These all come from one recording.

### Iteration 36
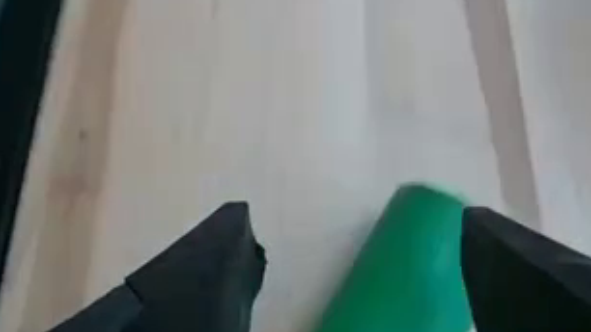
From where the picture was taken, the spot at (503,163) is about 0.17 m away.

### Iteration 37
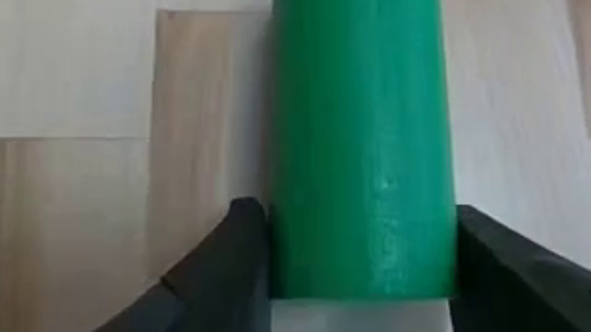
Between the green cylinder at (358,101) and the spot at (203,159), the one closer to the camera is the green cylinder at (358,101).

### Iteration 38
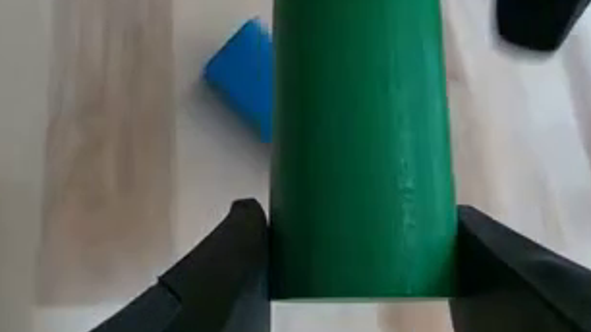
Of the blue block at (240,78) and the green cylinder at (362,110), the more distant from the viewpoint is the blue block.
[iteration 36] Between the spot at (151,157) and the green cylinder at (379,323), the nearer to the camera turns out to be the green cylinder at (379,323).

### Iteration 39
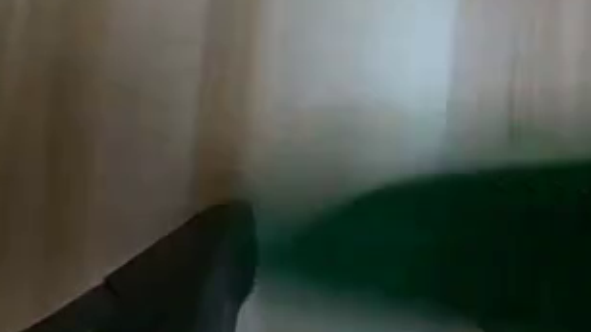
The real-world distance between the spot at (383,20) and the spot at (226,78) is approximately 0.03 m.

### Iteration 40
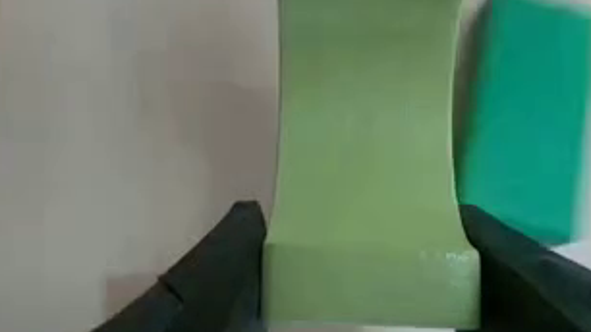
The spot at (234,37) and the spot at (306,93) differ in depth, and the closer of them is the spot at (306,93).
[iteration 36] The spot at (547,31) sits 0.18 m from the camera.
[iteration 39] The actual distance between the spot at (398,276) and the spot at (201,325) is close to 0.04 m.
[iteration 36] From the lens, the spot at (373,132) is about 0.17 m away.
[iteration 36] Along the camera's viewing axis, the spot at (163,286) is 0.08 m out.
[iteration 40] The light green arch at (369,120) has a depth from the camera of 0.10 m.
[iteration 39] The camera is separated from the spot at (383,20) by 0.11 m.
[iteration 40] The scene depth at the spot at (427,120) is 0.10 m.
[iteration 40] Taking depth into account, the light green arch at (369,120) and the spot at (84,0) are 0.10 m apart.
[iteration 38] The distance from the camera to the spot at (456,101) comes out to 0.34 m.
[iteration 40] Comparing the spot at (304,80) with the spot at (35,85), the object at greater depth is the spot at (35,85).
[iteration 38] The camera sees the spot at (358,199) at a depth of 0.09 m.
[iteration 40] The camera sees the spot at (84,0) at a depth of 0.17 m.
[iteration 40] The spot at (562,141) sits 0.15 m from the camera.
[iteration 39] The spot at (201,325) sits 0.09 m from the camera.
